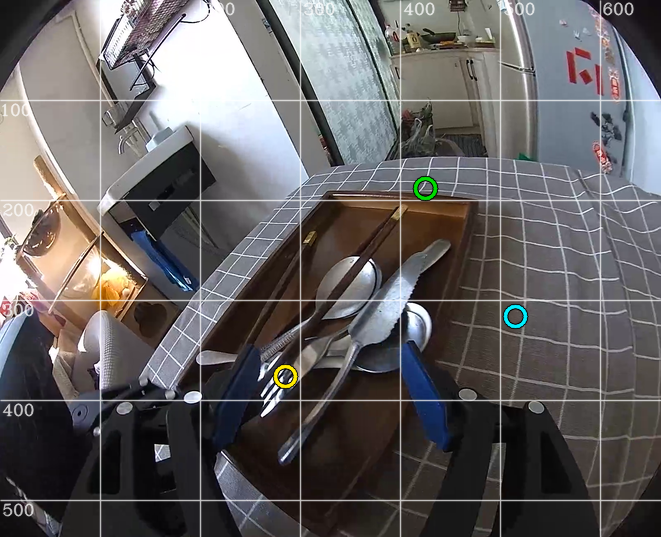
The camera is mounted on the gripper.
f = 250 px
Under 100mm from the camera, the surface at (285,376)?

No

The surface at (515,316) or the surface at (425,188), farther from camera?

It's the surface at (425,188).

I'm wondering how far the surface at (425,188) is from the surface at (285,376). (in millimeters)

About 258mm, straight-line.

